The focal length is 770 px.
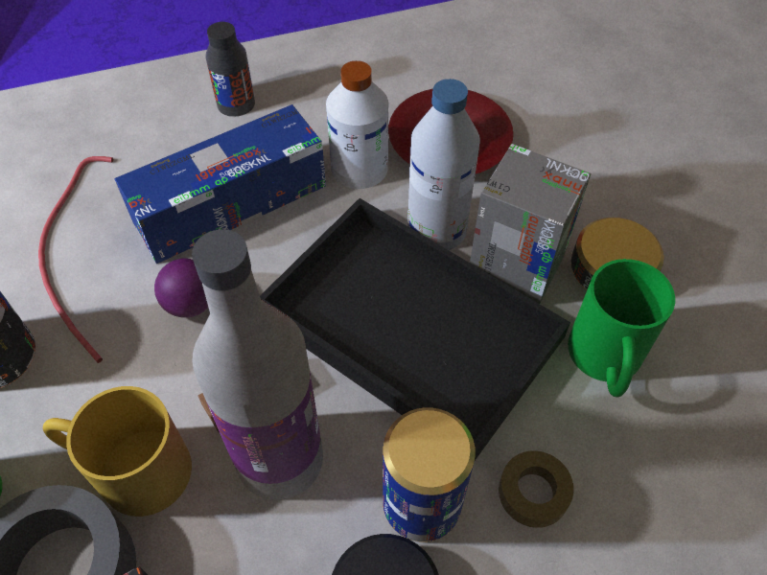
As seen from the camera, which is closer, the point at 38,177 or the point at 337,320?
the point at 337,320

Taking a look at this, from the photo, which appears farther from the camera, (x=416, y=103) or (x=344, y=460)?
(x=416, y=103)

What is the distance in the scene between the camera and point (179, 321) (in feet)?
2.466

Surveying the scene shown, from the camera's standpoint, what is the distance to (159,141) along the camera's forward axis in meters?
0.887

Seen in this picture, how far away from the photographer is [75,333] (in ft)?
2.418

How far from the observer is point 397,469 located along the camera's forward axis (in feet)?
1.776

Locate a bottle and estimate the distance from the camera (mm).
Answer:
(255,375), 487 mm

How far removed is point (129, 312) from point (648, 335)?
0.483 meters

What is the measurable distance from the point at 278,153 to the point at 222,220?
0.091m

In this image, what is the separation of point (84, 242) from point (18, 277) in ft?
0.236

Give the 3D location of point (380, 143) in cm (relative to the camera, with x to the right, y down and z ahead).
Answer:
(-0.3, -15.0, 80.3)

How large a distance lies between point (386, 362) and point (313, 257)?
0.439ft

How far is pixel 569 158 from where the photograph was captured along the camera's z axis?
2.863ft

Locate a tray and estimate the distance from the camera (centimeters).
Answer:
(416, 321), 74.8 centimeters

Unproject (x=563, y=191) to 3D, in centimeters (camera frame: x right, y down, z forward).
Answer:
(15.7, -8.4, 67.7)

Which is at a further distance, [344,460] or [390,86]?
[390,86]

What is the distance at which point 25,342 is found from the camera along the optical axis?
0.707 metres

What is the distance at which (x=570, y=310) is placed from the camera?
759mm

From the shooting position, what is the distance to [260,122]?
2.639 ft
